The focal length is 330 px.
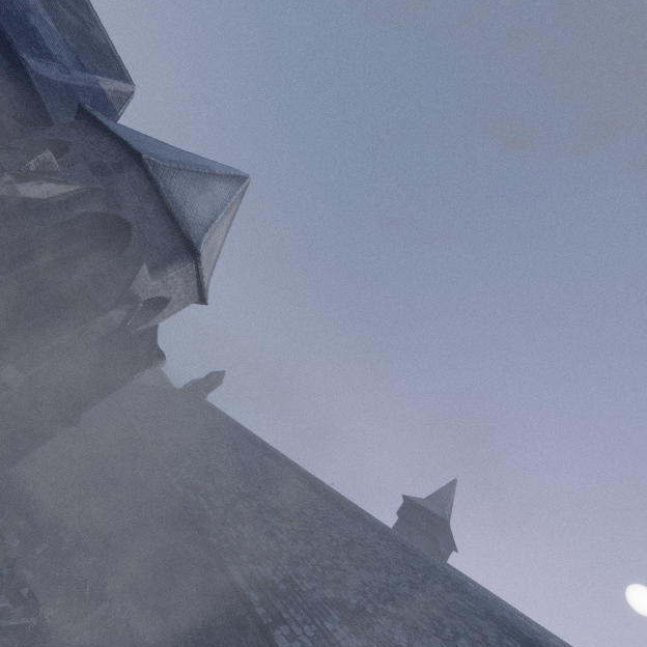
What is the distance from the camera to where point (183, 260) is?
32.9 ft

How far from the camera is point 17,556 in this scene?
6646 millimetres

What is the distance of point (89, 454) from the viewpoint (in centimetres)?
2142

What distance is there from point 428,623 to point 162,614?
885cm

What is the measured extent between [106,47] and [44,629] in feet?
65.3

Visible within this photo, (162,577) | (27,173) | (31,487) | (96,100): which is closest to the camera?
(27,173)

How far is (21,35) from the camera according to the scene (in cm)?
1049

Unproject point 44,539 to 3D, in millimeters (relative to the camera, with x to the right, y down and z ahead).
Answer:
(-7409, 5726, 8730)

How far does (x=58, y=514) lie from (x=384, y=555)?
12535 millimetres

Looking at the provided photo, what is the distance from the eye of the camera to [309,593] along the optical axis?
11009 millimetres

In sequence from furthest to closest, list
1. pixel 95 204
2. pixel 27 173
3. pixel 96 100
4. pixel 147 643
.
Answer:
pixel 96 100 → pixel 147 643 → pixel 95 204 → pixel 27 173

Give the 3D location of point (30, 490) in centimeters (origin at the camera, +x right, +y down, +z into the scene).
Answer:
(-960, 548, 1081)

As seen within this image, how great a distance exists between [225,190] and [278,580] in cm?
1390

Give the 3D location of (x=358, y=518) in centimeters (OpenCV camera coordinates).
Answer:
(184, 1045, 1764)

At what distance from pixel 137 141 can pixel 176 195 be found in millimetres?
2004

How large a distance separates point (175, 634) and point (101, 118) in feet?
51.7

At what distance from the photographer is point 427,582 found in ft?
43.9

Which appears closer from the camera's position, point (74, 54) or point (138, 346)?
point (138, 346)

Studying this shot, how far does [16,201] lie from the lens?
24.1 feet

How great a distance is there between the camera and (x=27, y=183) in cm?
714

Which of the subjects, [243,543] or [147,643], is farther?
[243,543]

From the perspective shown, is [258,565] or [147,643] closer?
[147,643]

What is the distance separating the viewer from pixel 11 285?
7.94 m
